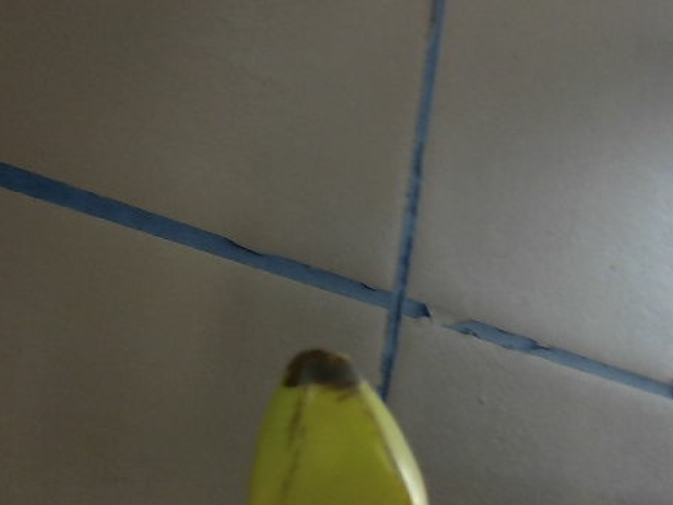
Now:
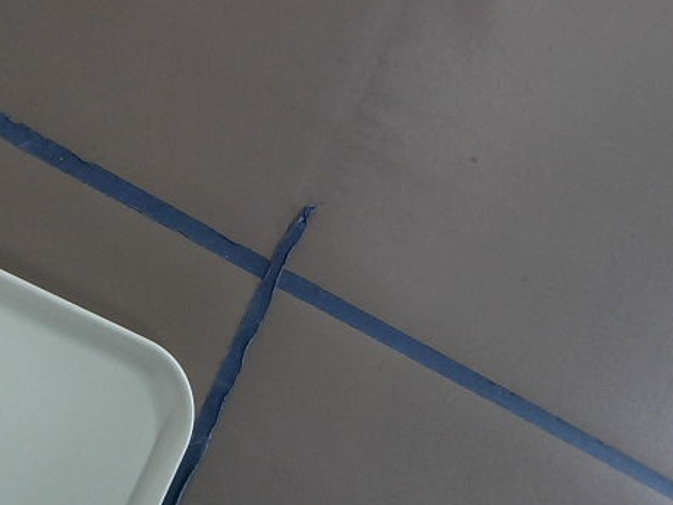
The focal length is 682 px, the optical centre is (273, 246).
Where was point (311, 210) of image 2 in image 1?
out of view
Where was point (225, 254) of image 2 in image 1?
out of view
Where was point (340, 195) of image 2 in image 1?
out of view
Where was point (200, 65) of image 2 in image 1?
out of view
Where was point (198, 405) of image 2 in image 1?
out of view
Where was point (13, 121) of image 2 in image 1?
out of view
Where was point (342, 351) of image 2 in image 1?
out of view
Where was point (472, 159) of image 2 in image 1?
out of view
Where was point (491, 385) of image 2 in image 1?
out of view
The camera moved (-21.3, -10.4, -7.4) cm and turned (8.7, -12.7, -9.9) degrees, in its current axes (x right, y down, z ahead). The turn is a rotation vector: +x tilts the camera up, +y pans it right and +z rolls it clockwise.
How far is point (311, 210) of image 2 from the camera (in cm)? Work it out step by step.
Same point in image 1: out of view, so can't triangulate
Estimated depth ≈ 33.7 cm
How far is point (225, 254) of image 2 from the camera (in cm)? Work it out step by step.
Same point in image 1: out of view, so can't triangulate
Estimated depth ≈ 31.8 cm
